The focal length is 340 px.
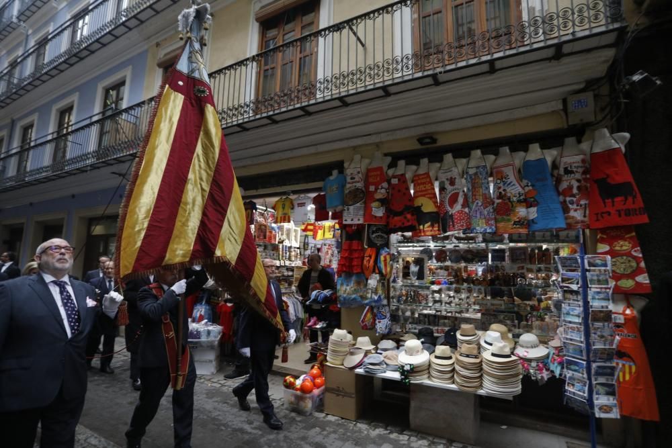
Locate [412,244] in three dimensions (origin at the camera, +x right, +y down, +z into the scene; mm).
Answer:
(1313, 344, 5832)

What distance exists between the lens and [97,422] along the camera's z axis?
173 inches

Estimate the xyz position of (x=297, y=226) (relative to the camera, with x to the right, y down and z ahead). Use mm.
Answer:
(-1214, 63, 10734)

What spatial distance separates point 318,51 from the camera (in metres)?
6.91

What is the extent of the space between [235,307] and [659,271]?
6046 mm

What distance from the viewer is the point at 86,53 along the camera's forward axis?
11117mm

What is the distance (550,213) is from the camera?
441 cm

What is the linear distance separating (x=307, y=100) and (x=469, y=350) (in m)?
4.92

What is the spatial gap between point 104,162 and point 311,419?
8.29 meters

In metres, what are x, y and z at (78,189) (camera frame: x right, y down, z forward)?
(-8.77, -1.19, 11.62)

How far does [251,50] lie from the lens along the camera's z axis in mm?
7984

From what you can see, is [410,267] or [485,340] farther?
[410,267]

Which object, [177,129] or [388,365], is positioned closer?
[177,129]

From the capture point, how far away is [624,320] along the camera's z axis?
3.79 metres

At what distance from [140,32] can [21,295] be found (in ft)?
33.8

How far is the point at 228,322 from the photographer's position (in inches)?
278

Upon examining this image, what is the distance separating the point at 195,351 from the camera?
641cm

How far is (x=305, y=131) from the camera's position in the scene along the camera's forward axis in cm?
647

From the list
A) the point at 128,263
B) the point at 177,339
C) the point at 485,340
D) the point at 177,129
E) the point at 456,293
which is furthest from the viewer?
the point at 456,293

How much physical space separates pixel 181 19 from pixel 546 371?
5.48 meters

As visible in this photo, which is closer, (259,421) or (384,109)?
(259,421)

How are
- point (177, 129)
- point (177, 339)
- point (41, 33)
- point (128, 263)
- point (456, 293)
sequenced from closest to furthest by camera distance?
point (128, 263) < point (177, 129) < point (177, 339) < point (456, 293) < point (41, 33)

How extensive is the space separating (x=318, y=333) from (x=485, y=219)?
4.73 m
